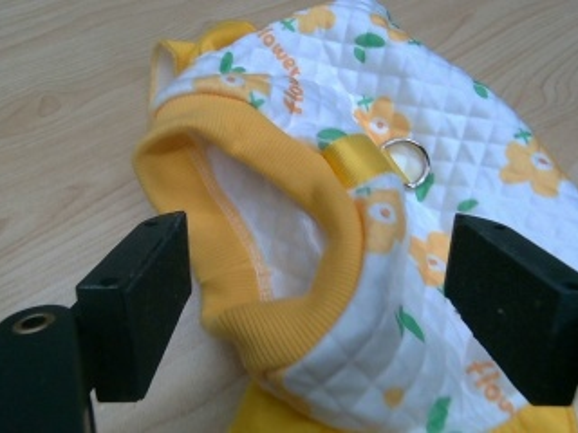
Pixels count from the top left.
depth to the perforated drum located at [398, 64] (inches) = can't see any perforated drum
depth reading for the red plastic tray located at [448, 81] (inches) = red plastic tray not found
pixel [524, 134] range from camera (inches) = 6.6
